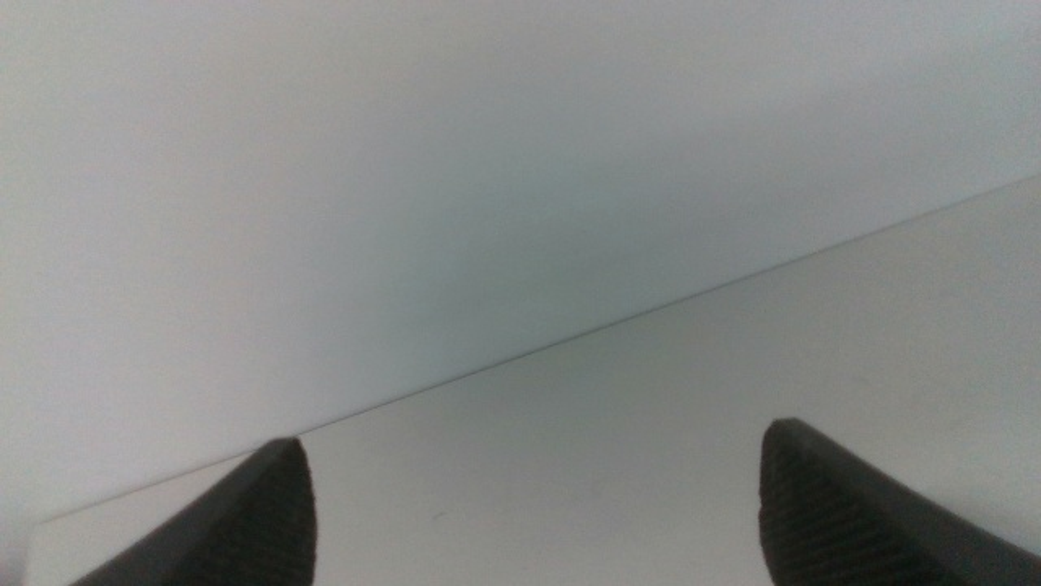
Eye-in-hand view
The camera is 18.1 inches above the tabletop.
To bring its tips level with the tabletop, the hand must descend 14.1 inches.
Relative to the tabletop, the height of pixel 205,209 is 8.3 inches.
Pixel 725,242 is 2.7 inches above the tabletop.
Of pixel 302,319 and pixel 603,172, pixel 302,319 is lower.
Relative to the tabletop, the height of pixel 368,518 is 0.0 inches.
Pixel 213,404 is 2.2 inches above the tabletop.
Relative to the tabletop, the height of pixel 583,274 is 3.1 inches.
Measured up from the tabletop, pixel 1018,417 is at 0.0 inches.
